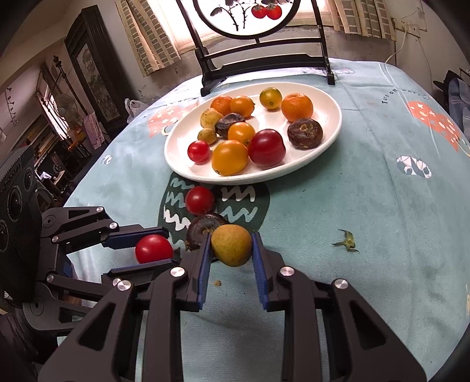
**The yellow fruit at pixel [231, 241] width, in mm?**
25 mm

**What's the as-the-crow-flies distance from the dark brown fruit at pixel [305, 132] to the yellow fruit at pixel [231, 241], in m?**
0.149 m

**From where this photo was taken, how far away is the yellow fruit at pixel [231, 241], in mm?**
105 mm

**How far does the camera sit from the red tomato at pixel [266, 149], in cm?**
17.1 cm

